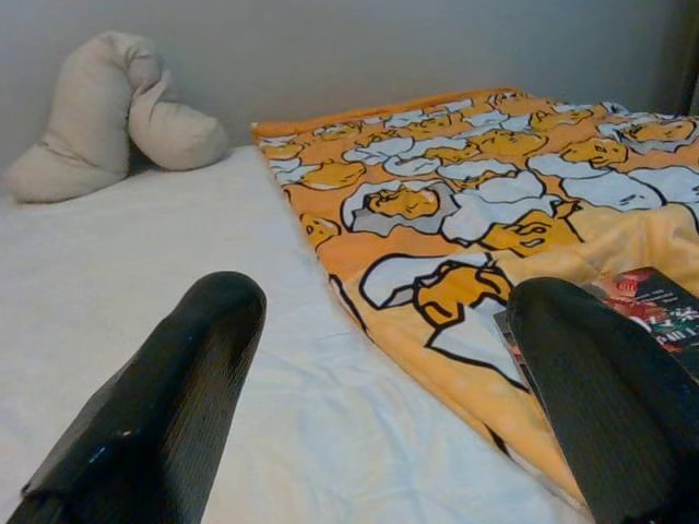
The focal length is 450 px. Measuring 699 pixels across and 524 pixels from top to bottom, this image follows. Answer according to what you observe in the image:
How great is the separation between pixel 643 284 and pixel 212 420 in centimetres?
38.7

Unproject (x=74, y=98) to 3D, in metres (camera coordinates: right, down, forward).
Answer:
(-0.581, -0.346, 0.927)

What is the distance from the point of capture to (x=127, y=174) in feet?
3.38

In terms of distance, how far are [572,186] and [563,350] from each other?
2.053ft

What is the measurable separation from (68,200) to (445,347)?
2.961 ft

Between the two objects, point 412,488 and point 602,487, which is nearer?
point 602,487

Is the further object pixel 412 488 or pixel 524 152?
pixel 524 152

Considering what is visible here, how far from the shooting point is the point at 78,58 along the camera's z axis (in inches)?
36.37

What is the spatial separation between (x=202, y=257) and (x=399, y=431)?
15.66 inches

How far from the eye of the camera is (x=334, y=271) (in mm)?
508

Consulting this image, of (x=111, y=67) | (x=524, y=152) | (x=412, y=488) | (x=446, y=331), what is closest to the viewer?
(x=412, y=488)

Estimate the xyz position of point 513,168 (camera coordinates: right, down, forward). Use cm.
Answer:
(26.1, -15.5, 72.6)

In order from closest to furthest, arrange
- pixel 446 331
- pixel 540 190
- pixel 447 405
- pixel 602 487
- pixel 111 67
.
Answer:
pixel 602 487, pixel 447 405, pixel 446 331, pixel 540 190, pixel 111 67

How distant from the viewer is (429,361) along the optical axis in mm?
360

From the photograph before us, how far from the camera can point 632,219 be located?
40.6 centimetres

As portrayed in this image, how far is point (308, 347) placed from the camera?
41.3cm

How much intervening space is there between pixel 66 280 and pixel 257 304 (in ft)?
2.04

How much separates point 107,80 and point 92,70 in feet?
0.10

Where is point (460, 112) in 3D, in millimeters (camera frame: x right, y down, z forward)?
(265, -376, 1109)

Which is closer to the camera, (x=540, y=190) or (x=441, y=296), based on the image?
(x=441, y=296)

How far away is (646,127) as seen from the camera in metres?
0.82

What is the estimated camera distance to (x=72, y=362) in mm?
437

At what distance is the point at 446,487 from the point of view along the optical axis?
27.8cm
